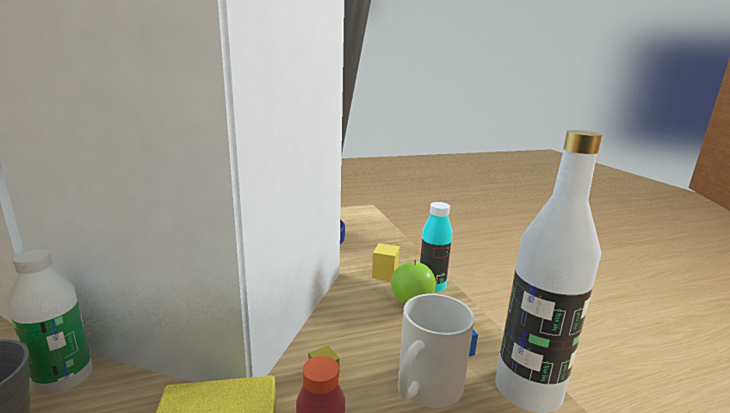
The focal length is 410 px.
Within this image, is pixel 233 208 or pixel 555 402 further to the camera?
pixel 555 402

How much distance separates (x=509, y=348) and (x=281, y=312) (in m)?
0.268

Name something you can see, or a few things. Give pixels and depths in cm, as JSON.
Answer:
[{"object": "mug", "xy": [435, 349], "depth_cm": 43.0}, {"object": "bottle", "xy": [437, 243], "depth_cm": 65.1}]

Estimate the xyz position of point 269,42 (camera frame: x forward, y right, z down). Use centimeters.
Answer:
(40.0, -9.2, -15.8)

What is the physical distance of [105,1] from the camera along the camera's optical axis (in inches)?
13.84

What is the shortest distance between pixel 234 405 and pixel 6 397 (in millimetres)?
196

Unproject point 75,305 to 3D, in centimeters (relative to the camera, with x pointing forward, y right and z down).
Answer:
(45.5, -31.8, 10.9)

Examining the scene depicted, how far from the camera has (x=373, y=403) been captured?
1.502ft

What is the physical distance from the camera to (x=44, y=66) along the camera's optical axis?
392 millimetres

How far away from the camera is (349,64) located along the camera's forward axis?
0.711 meters

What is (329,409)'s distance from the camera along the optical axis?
1.115 feet

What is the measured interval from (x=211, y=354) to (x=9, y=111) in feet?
1.068

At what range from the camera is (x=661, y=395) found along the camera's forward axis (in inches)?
65.10

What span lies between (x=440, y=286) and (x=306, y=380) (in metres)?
0.383

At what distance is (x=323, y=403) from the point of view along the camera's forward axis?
338mm

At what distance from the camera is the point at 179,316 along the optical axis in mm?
449

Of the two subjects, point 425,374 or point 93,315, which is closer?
point 425,374

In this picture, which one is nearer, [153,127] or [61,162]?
[153,127]
